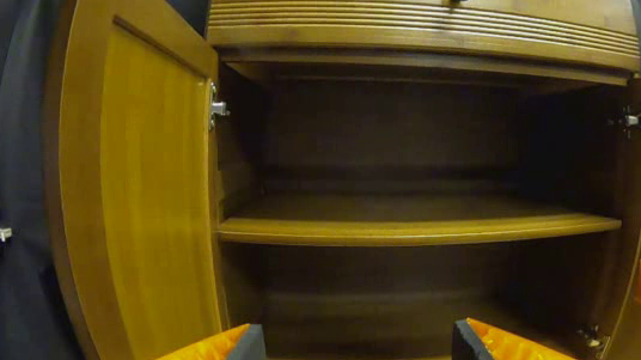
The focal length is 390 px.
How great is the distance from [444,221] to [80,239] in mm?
421

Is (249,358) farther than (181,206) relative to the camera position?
No

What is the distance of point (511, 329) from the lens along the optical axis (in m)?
0.623

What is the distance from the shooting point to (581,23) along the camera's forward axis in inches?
14.45

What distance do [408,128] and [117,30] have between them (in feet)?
2.174

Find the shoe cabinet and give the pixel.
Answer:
(416,214)

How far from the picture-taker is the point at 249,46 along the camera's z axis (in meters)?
0.390

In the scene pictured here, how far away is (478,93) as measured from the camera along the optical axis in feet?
2.502

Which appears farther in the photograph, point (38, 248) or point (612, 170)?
point (38, 248)

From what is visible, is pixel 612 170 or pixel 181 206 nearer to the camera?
pixel 181 206

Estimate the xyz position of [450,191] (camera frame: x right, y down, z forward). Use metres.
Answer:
(0.263, 0.031, 0.747)

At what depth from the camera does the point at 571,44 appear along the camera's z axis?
1.220ft

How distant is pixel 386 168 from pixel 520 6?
45.8 cm

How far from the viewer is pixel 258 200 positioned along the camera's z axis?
0.645 meters

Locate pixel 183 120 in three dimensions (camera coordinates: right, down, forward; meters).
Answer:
(-0.120, -0.057, 0.315)

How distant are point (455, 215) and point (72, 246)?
46.9cm

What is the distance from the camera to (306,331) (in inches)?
27.56

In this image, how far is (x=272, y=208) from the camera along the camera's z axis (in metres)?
0.568
